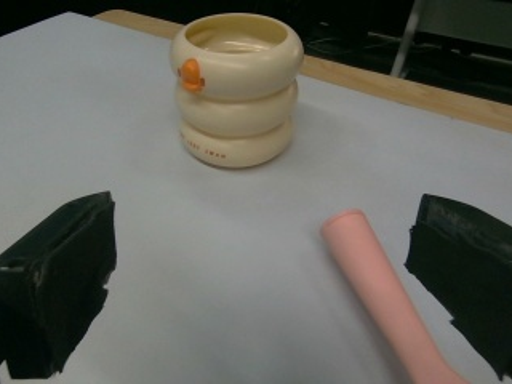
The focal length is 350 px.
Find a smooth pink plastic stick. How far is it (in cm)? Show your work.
Pixel: (381, 292)
Opposite edges: (372, 317), (407, 295)
Size in the image = sqrt((407 - 372)**2 + (317 - 295)**2) = 41 px
True size ~ 2.2 cm
Distance = focal length * true size / size in the image = 350 * 2.2 / 41 = 18.8 cm
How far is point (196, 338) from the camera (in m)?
0.198
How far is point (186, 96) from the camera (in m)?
0.263
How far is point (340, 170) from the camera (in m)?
0.296
